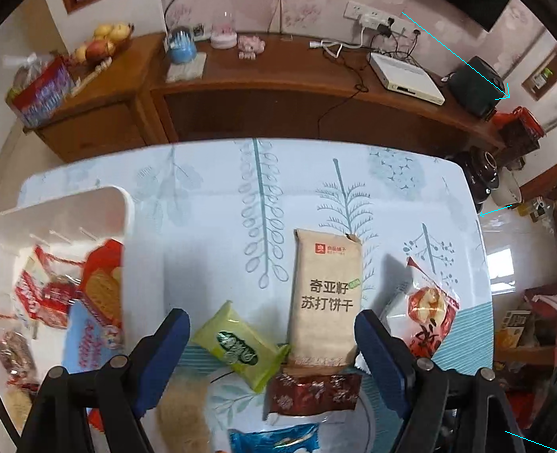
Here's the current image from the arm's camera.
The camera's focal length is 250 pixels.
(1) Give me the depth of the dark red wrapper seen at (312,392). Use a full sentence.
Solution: The image puts the dark red wrapper seen at (312,392) at a depth of 166 millimetres.
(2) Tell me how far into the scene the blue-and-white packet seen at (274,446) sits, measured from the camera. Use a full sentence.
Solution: The range from the camera to the blue-and-white packet seen at (274,446) is 149 millimetres.
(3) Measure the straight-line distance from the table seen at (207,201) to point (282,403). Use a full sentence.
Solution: The table seen at (207,201) and point (282,403) are 188 millimetres apart.
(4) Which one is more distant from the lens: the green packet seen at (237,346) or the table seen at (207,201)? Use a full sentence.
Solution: Of the green packet seen at (237,346) and the table seen at (207,201), the one sitting further away is the table.
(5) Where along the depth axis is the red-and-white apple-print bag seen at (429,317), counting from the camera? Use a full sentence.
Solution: The estimated depth of the red-and-white apple-print bag seen at (429,317) from the camera is 165 millimetres.
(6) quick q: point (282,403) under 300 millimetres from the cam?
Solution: Yes
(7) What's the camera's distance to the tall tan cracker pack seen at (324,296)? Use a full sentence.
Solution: The z-distance from the camera to the tall tan cracker pack seen at (324,296) is 201 millimetres.
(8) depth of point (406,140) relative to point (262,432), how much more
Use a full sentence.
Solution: Measured from the camera, point (406,140) sits behind point (262,432) by 829 millimetres.
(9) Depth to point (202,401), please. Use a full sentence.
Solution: The distance between the lens and point (202,401) is 158 millimetres.
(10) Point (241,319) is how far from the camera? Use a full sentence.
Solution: The estimated depth of point (241,319) from the camera is 185 millimetres.
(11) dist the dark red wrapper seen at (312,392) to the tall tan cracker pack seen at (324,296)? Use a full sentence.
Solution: The 3D distance between the dark red wrapper seen at (312,392) and the tall tan cracker pack seen at (324,296) comes to 84 millimetres.
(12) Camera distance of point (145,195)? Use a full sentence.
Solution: From the look of it, point (145,195) is 211 millimetres from the camera.
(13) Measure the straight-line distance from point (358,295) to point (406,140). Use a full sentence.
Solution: Between point (358,295) and point (406,140), the distance is 1049 millimetres.
